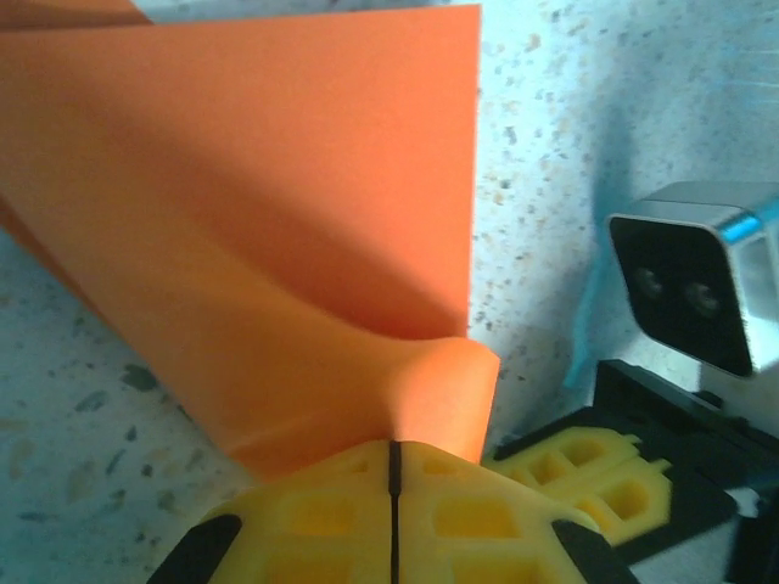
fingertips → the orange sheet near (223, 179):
6.4 cm
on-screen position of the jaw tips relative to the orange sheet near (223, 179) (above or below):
below
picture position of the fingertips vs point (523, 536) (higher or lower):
higher
